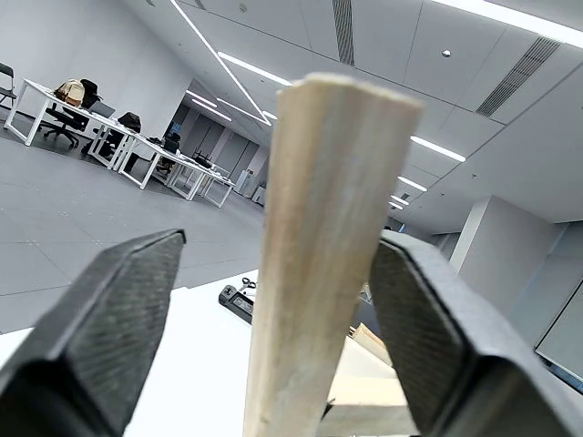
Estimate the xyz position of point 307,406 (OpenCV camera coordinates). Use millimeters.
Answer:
(7, 59, 92)

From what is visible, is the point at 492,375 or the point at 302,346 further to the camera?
the point at 302,346

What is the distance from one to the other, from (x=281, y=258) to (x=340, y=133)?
1.39 inches

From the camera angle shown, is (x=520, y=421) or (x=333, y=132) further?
(x=333, y=132)

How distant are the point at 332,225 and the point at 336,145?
0.78 inches

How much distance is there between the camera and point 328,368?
0.285 feet

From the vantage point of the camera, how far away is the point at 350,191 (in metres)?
0.07

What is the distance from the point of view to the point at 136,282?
6.9cm

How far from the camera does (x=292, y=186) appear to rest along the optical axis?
0.07m

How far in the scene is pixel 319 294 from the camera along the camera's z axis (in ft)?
0.26

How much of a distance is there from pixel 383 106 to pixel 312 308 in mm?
55

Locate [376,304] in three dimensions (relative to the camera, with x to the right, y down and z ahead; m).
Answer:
(0.029, 0.025, 0.088)

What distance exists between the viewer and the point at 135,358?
6.7 cm

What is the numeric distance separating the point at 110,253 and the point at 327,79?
2.66 inches

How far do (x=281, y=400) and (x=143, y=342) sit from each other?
4.8cm

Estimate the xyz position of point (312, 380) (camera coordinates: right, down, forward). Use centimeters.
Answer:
(0.9, 4.9, 8.8)

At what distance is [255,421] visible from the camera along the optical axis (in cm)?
9.5

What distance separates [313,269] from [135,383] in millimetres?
52

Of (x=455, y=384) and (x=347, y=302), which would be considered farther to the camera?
(x=347, y=302)

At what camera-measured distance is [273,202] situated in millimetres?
80

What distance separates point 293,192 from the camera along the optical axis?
69 mm
